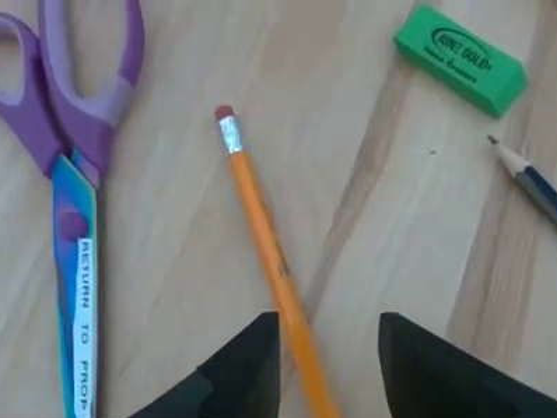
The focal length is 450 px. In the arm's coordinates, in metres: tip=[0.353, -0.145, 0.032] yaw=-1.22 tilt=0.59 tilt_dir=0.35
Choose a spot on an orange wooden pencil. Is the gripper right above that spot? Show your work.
Orange wooden pencil: pixel (280, 285)
Spot straight below the gripper: (321, 343)
Offset right in the picture ≈ -0.012 m
Offset up in the picture ≈ 0.018 m
Picture right, in the arm's axes = (cos(yaw), sin(yaw)) = (cos(-1.22), sin(-1.22)) = (0.344, -0.939)
Picture up, in the arm's axes = (-sin(yaw), cos(yaw)) = (0.939, 0.344)
Move = offset right × picture right + offset up × picture up = -0.012 × (0.344, -0.939) + 0.018 × (0.939, 0.344) = (0.013, 0.017) m
Target = tip + move = (0.353, -0.145) + (0.013, 0.017) = (0.366, -0.128) m
Length of the move = √(0.013² + 0.017²) = 0.021 m
Lined up (within 0.02 m)? 0.021 ≥ 0.02, so no
